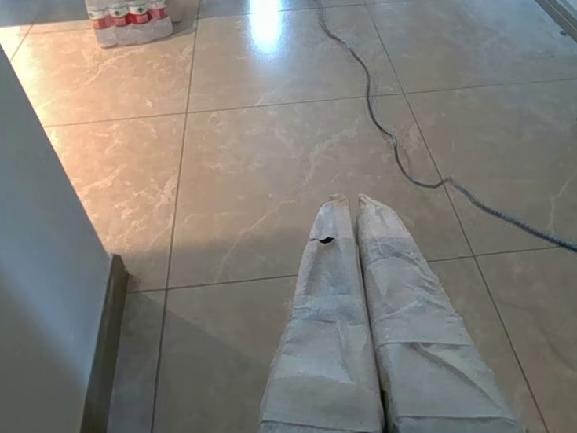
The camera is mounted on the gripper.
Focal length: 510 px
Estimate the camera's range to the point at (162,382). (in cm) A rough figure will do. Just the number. 85
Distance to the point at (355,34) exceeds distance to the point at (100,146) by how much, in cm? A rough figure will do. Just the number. 37
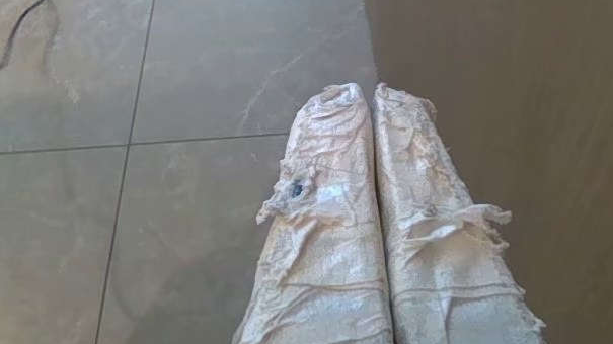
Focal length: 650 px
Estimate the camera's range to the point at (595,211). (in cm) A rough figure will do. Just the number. 30
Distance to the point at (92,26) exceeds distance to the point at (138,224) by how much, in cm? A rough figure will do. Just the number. 27
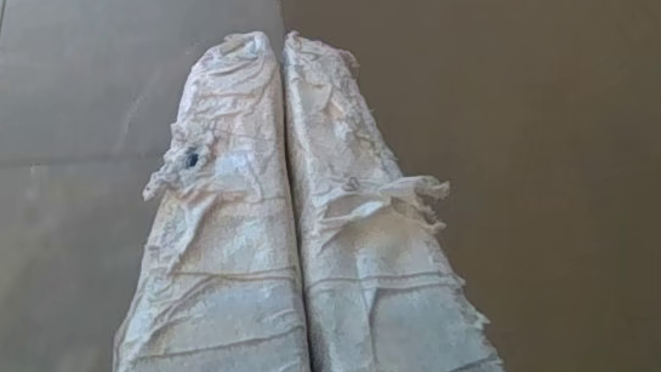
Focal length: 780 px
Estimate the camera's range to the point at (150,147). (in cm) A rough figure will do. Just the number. 94
